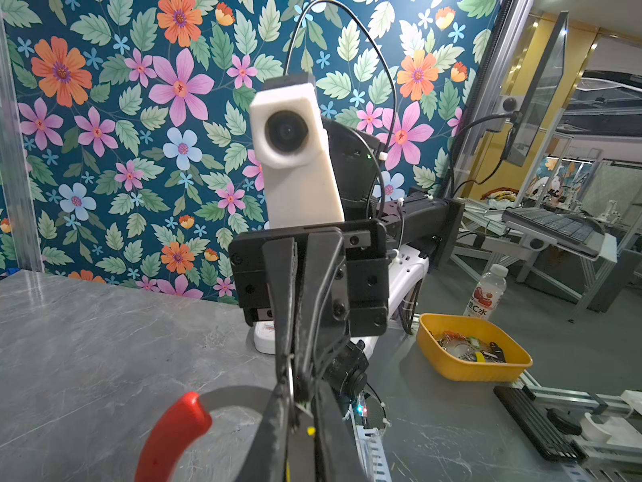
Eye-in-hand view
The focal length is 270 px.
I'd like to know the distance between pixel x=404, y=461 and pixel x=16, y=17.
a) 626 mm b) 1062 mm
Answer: b
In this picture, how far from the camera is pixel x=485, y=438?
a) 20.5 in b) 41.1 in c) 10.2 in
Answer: a
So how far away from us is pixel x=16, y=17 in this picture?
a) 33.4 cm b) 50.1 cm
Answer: b
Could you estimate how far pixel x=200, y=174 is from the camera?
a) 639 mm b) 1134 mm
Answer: a
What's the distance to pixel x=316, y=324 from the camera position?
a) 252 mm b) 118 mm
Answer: b
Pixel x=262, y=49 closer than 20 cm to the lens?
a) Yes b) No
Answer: b
